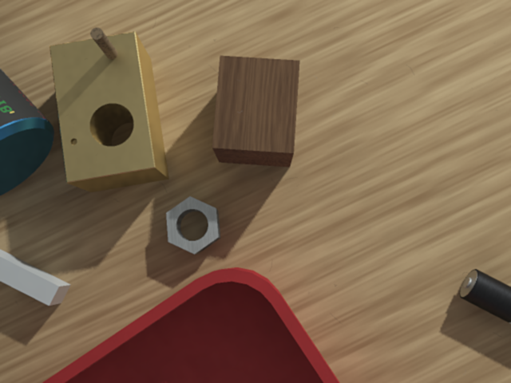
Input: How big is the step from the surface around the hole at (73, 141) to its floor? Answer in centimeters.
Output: 0.3
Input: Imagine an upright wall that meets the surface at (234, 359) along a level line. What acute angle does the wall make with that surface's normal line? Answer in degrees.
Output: 0
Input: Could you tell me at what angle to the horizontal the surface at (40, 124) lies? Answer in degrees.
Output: 80
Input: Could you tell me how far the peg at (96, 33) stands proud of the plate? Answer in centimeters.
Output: 2.9
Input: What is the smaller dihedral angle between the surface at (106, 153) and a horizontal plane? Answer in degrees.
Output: 0
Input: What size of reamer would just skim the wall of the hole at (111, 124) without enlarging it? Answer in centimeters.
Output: 2.7
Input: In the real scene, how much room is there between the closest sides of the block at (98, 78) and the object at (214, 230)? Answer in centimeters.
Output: 2.1
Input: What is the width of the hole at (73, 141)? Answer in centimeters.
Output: 0.4
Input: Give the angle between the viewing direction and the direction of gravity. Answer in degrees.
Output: 7
